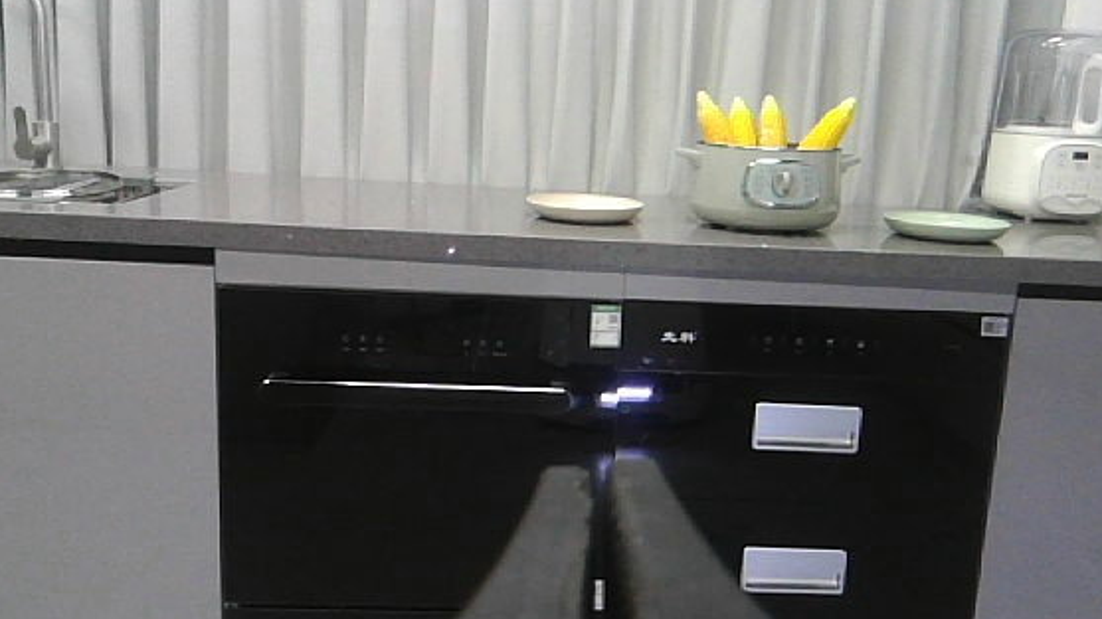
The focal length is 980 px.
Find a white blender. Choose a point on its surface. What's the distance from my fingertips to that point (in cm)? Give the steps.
Where the fingertips would meet: pixel (595, 527), depth ≈ 12.0 cm
White blender: pixel (1049, 155), depth ≈ 183.1 cm
Forward = object depth − fingertip depth = 183.1 − 12.0 = 171.1 cm
Right of the fingertips ≈ 84.6 cm
Down from the fingertips ≈ -26.7 cm
Distance = √(forward² + right² + down²) = √(171.1² + 84.6² + (-26.7)²) = 192.7 cm
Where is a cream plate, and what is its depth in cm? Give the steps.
Pixel: (566, 206)
Opposite edges: (531, 207), (642, 207)
Span in pixels = 642 − 531 = 111 px
Actual span ≈ 18.7 cm
Depth = focal length × actual span ÷ span in pixels = 980 × 18.7 ÷ 111 = 165.1 cm
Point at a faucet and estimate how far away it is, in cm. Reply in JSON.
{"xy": [34, 135], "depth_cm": 179.6}
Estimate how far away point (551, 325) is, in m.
1.437
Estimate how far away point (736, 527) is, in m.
1.522
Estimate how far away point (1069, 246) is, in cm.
158.4
